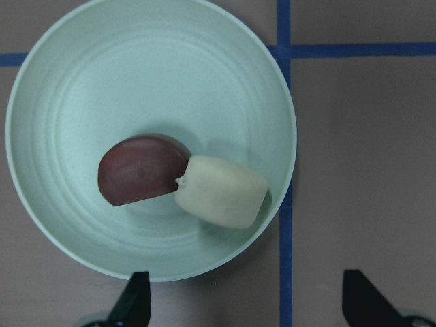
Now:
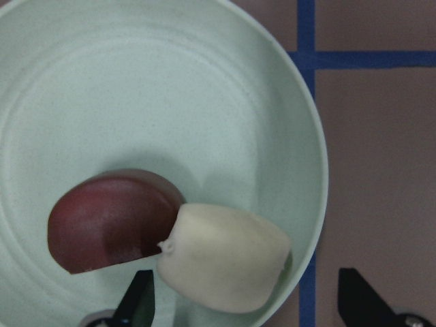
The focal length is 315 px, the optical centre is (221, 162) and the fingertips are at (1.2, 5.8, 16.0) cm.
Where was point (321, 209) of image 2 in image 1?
[291, 161]
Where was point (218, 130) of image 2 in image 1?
[217, 105]
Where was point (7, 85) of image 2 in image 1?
[63, 73]
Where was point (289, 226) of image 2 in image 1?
[270, 176]
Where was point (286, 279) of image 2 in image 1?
[267, 211]
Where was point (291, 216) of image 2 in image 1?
[271, 169]
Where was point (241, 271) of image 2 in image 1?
[231, 196]
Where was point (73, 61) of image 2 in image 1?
[110, 55]
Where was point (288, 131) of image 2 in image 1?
[269, 105]
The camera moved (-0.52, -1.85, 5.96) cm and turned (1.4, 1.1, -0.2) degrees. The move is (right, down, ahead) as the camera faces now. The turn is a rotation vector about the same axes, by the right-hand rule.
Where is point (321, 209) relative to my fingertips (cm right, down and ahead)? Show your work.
Same point in image 1: (291, 161)
Lens distortion: small
With the camera's turn undone = (291, 161) rotated by (-1.4, -1.1, 0.2) degrees = (285, 169)
Disparity in y = 169 - 209 = -40 px
Pixels from centre = 169 - 162 = 7 px
Depth = (focal length * move down - pixels from centre * move ahead) / disparity = (315 * (-1.85) - 7 * 5.96) / (-40) = (-582.75 - 41.72) / (-40) = -624.47 / (-40) = 15.6 cm
Right of the camera = (x - centre x) * depth / focal length = (321 - 221) * 15.6 / 315 = 5.0 cm
Down from the camera = (y - centre y) * depth / focal length = (209 - 162) * 15.6 / 315 = 2.3 cm
Offset = (right, down, depth) - fingertips = (5.0, 2.3, 15.6) - (1.2, 5.8, 16.0) = (3.8, -3.5, -0.4) cm
Between the fingers? no
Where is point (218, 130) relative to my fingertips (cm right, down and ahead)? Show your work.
Same point in image 1: (217, 105)
Lens distortion: small
With the camera's turn undone = (217, 105) rotated by (-1.4, -1.1, 0.2) degrees = (211, 113)
Disparity in y = 113 - 130 = -17 px
Pixels from centre = 113 - 162 = -49 px
Depth = (focal length * move down - pixels from centre * move ahead) / disparity = (315 * (-1.85) - (-49) * 5.96) / (-17) = (-582.75 - (-292.04)) / (-17) = -290.71 / (-17) = 17.1 cm
Right of the camera = (x - centre x) * depth / focal length = (218 - 221) * 17.1 / 315 = -0.2 cm
Down from the camera = (y - centre y) * depth / focal length = (130 - 162) * 17.1 / 315 = -1.7 cm
Offset = (right, down, depth) - fingertips = (-0.2, -1.7, 17.1) - (1.2, 5.8, 16.0) = (-1.4, -7.5, 1.1) cm
Between the fingers? no
